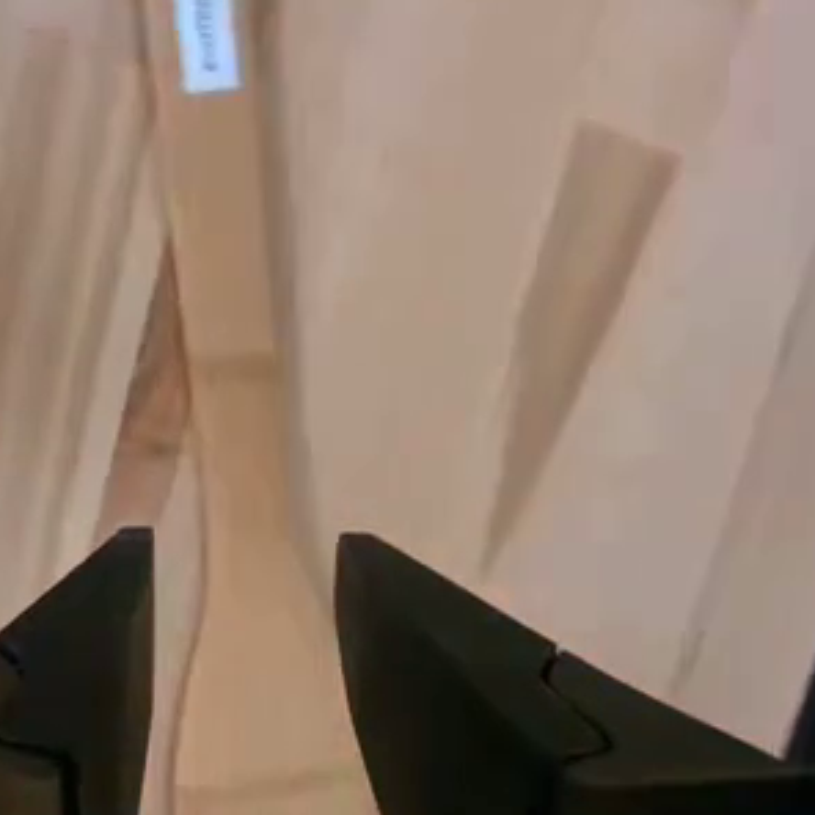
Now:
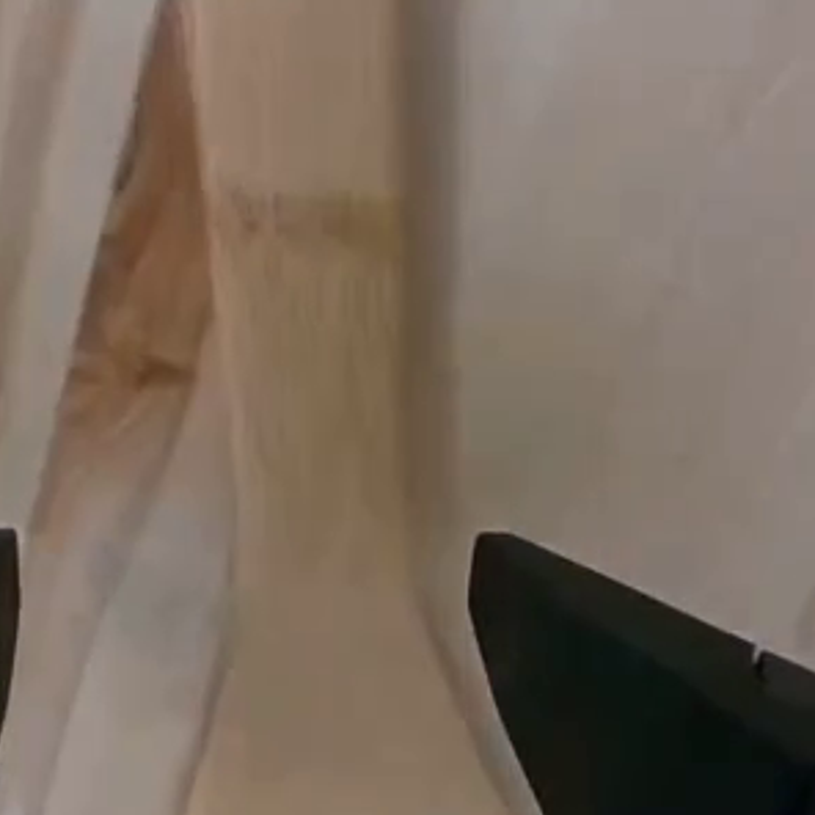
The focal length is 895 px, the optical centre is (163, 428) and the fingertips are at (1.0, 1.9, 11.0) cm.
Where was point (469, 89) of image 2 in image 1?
[306, 307]
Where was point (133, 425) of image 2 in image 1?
[148, 478]
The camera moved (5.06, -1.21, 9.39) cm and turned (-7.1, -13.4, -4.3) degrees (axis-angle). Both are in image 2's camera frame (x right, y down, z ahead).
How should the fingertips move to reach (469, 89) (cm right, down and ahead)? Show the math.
In image 1: (306, 307)
Lens distortion: small
Corrected for the turn = (306, 307) rotated by (7.1, 13.4, 4.3) degrees = (554, 199)
Shift in y = 199 - 89 = 110 px
Pixels from centre = 199 - 428 = -229 px
Depth = (focal length × move down - pixels from centre × move ahead) / shift = (895 × (-1.21) - (-229) × 9.39) / 110 = (-1082.95 - (-2150.31)) / 110 = 1067.36 / 110 = 9.7 cm
Right of the camera = (x - centre x) × depth / focal length = (469 - 163) × 9.7 / 895 = 3.3 cm
Down from the camera = (y - centre y) × depth / focal length = (89 - 428) × 9.7 / 895 = -3.7 cm
Offset = (right, down, depth) - fingertips = (3.3, -3.7, 9.7) - (1.0, 1.9, 11.0) = (2.3, -5.6, -1.3) cm
Between the fingers? no
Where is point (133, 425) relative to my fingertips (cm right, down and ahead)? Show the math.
In image 1: (148, 478)
Lens distortion: small
Corrected for the turn = (148, 478) rotated by (7.1, 13.4, 4.3) degrees = (361, 373)
Shift in x = 361 - 133 = 228 px
Pixels from centre = 361 - 163 = 198 px
Depth = (focal length × move right - pixels from centre × move ahead) / shift = (895 × 5.06 - 198 × 9.39) / 228 = (4528.7 - 1859.22) / 228 = 2669.48 / 228 = 11.7 cm
Right of the camera = (x - centre x) × depth / focal length = (133 - 163) × 11.7 / 895 = -0.4 cm
Down from the camera = (y - centre y) × depth / focal length = (425 - 428) × 11.7 / 895 = 0.0 cm
Offset = (right, down, depth) - fingertips = (-0.4, 0.0, 11.7) - (1.0, 1.9, 11.0) = (-1.4, -1.9, 0.7) cm
Between the fingers? maybe
